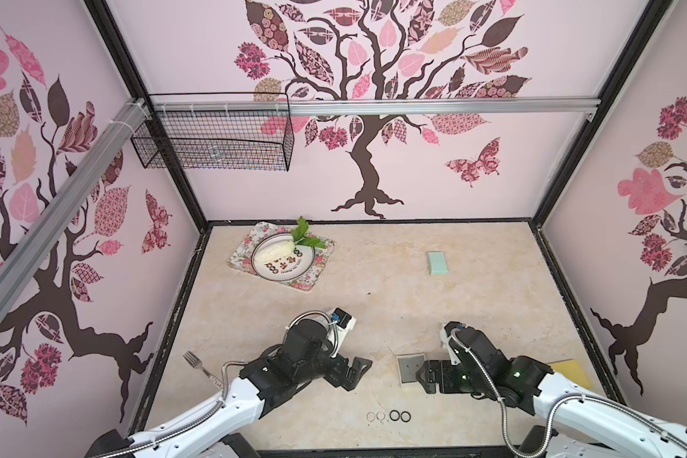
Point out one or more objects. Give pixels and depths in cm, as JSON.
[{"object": "floral square tray", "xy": [270, 251], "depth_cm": 108.2}, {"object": "floral round plate", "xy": [277, 257], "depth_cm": 109.7}]
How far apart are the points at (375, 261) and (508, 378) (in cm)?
60.2
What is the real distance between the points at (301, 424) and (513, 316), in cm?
63.8
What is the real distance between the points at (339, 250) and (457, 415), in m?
0.59
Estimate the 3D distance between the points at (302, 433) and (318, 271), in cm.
46.0
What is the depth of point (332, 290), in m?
1.06
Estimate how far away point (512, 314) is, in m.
1.01
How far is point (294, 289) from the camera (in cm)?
105.2
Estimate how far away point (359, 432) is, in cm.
81.0
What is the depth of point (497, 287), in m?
1.05
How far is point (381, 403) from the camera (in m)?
0.85
